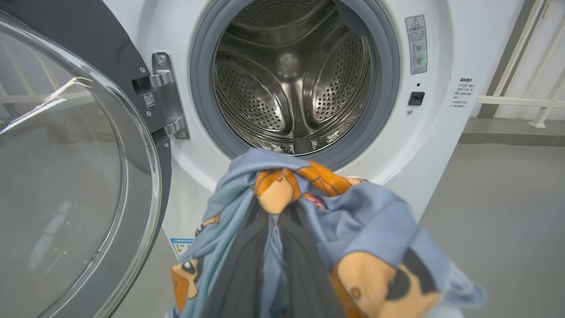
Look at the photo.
Could you estimate how far the point at column 123, row 155 is from the camera? The distance between the lens and the point at column 123, row 155 is 236 mm.
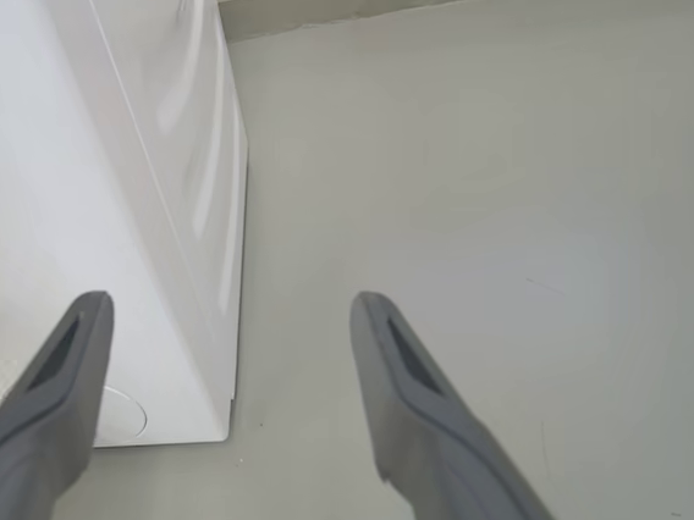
Could you estimate how far the point at column 475, row 116 is from the camera? The distance between the lens and the point at column 475, row 116 is 715 mm.
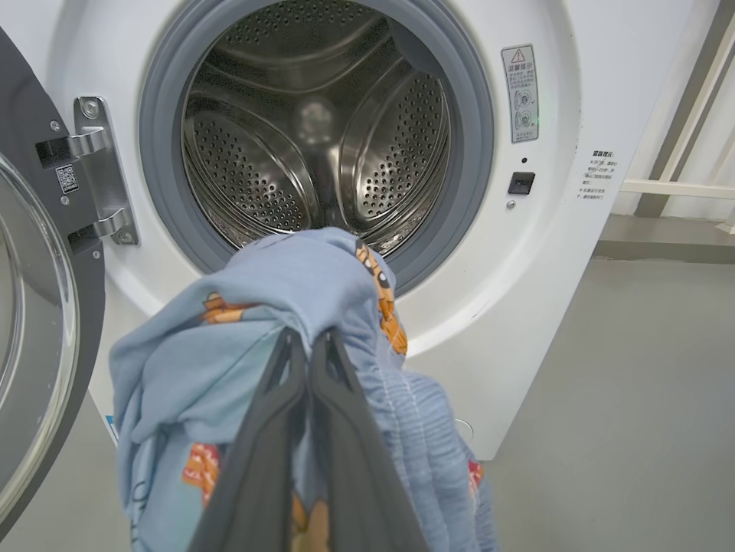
Could you estimate how far the point at column 726, row 474 is from the camera? The distance between the lens and the point at column 726, row 474 is 632 mm.
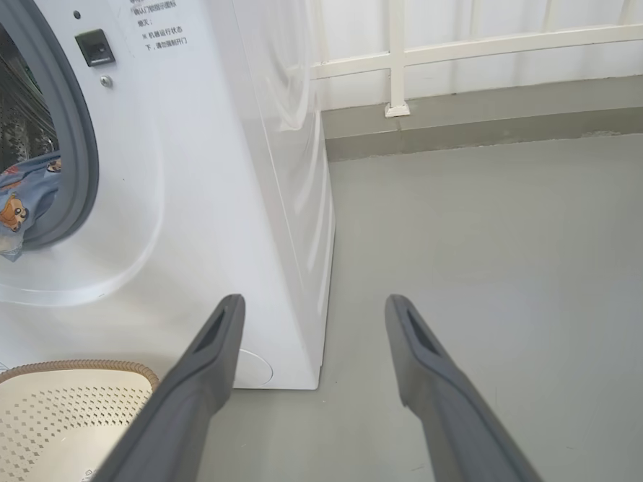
Could you estimate how far the washing machine at pixel column 217, row 169 is from the camera? The distance between the lens and the washing machine at pixel column 217, row 169 is 262 mm.
